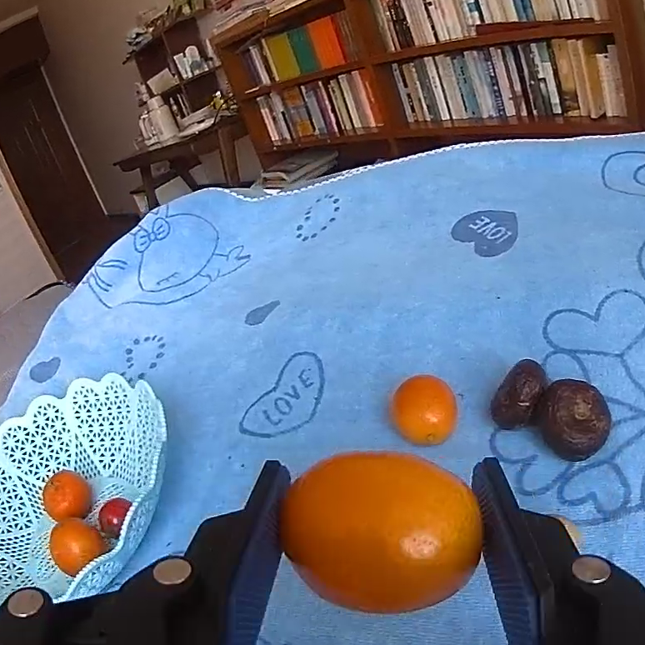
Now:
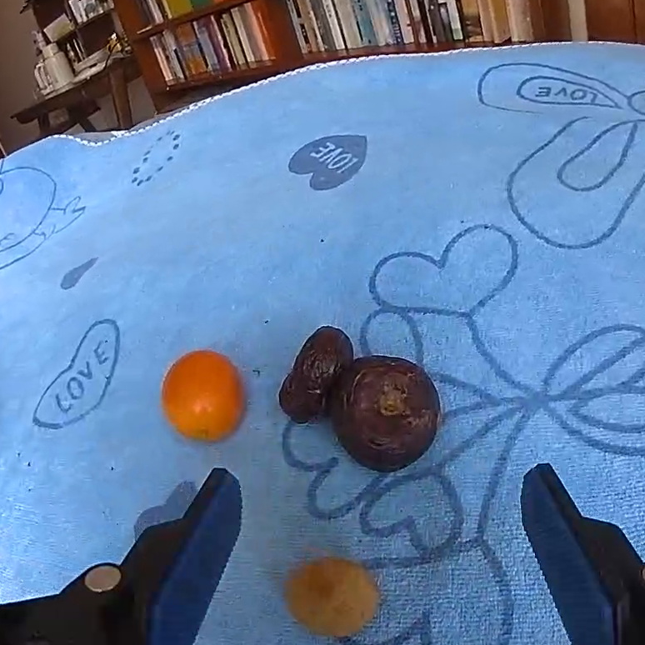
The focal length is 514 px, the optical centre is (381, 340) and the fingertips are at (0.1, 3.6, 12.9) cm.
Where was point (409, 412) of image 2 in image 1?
[594, 417]
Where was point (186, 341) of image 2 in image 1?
[391, 371]
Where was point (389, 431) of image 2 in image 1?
[581, 430]
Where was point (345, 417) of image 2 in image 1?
[550, 421]
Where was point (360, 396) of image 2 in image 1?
[561, 405]
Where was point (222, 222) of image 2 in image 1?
[401, 278]
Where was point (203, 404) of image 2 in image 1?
[433, 414]
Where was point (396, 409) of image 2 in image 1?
[585, 415]
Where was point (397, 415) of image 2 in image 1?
[586, 419]
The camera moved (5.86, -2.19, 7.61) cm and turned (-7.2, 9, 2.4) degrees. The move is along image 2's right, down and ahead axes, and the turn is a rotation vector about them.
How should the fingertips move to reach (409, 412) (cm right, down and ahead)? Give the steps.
Same point in image 1: (594, 417)
Lens distortion: too large to triangulate
Estimated depth ≈ 18.2 cm
Right of the camera = (x - centre x) × depth / focal length = (409 - 381) × 18.2 / 514 = 1.0 cm
Down from the camera = (y - centre y) × depth / focal length = (412 - 340) × 18.2 / 514 = 2.5 cm
Offset = (right, down, depth) - fingertips = (1.0, 2.5, 18.2) - (0.1, 3.6, 12.9) = (0.9, -1.1, 5.3) cm
Between the fingers? no
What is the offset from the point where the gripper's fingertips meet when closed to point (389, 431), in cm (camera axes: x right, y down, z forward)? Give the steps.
Same point in image 1: (581, 430)
Lens distortion: too large to triangulate
Estimated depth ≈ 17.8 cm
Right of the camera = (x - centre x) × depth / focal length = (389 - 381) × 17.8 / 514 = 0.3 cm
Down from the camera = (y - centre y) × depth / focal length = (431 - 340) × 17.8 / 514 = 3.2 cm
Offset = (right, down, depth) - fingertips = (0.3, 3.2, 17.8) - (0.1, 3.6, 12.9) = (0.2, -0.4, 4.9) cm
Between the fingers? no
